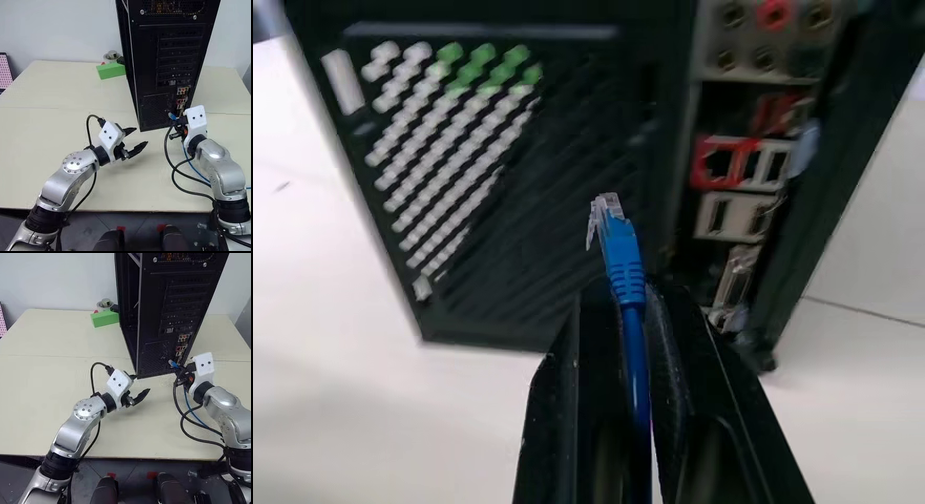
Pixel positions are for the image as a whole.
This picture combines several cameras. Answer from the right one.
| distance from camera to the perforated vent grille seen at x=462, y=137 | 149 mm. |
| the port seen at x=728, y=215 depth | 163 mm. |
| the surface at x=471, y=140 observed depth | 149 mm. |
| the surface at x=643, y=348 distance from lens | 80 mm. |
| nearer the camera, the surface at x=570, y=343 or the surface at x=783, y=152 | The surface at x=570, y=343. |
| the surface at x=698, y=97 depth | 132 mm. |
| measured depth of the surface at x=772, y=153 | 142 mm. |
